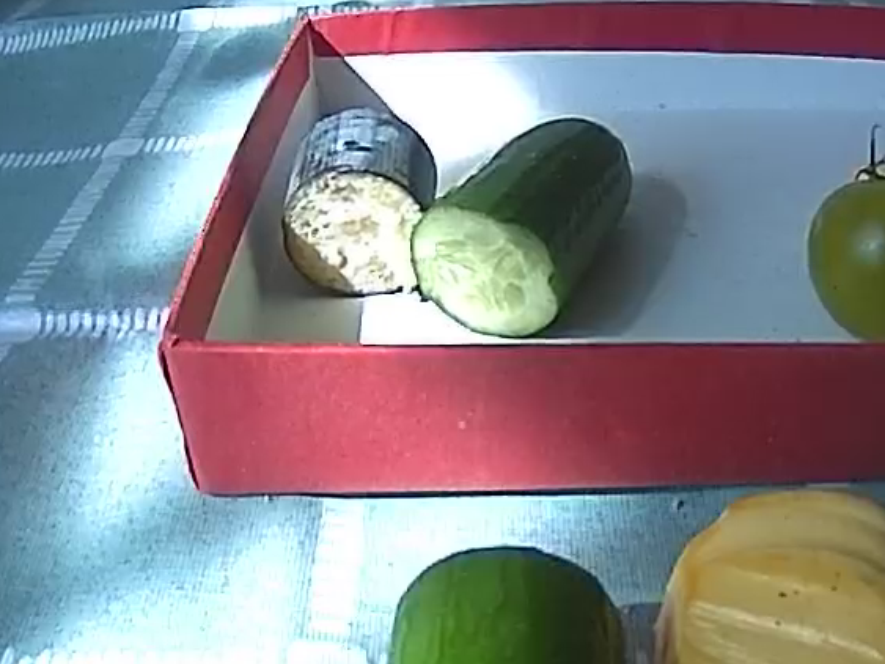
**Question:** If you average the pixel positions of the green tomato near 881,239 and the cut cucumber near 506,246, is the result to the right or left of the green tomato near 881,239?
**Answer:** left

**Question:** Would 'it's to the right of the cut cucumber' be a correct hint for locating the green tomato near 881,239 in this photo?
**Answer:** yes

